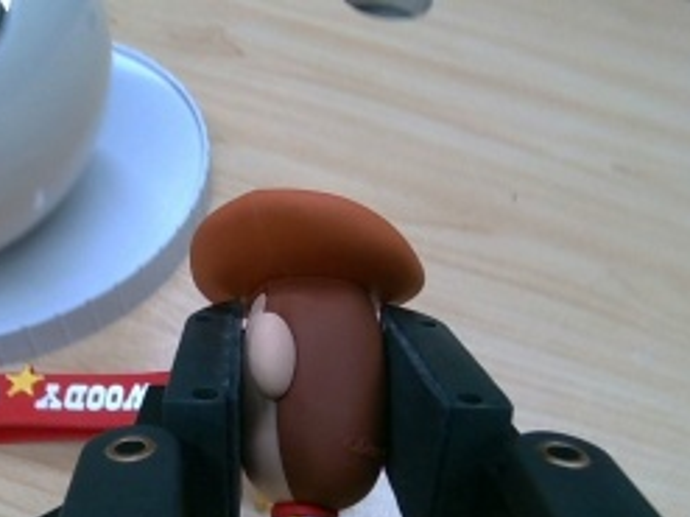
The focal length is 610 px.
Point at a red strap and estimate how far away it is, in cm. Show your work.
Location: (34, 406)
Opposite edges: (46, 375), (46, 440)
Size in pixels = 440 - 375 = 65 px
Actual size ~ 2.0 cm
Depth = focal length * actual size / size in pixels = 610 * 2.0 / 65 = 18.8 cm
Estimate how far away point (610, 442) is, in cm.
18.1
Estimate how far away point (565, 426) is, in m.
0.184
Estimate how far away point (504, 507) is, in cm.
7.2
